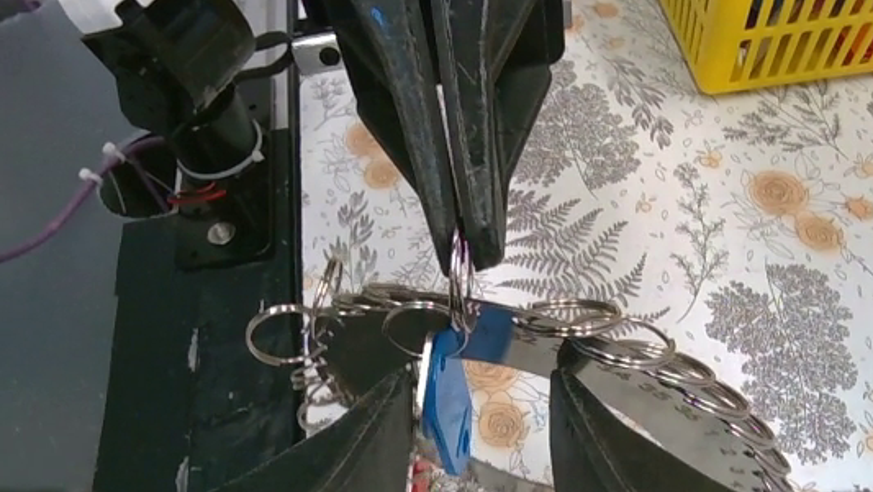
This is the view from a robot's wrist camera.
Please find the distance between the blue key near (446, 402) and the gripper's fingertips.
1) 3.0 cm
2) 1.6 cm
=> 2
